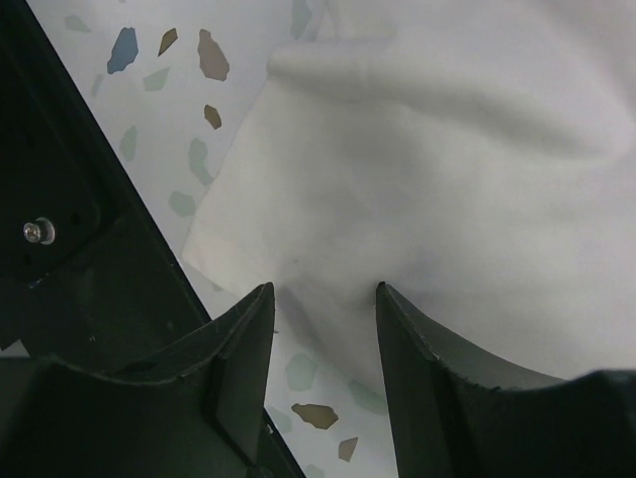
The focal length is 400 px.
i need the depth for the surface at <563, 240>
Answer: It's about 12.8 cm away.
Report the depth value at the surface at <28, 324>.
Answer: Maybe 21.5 cm.
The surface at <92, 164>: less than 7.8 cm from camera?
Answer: no
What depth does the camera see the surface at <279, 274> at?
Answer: The surface at <279, 274> sits about 16.5 cm away.
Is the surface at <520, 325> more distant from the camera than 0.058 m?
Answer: yes
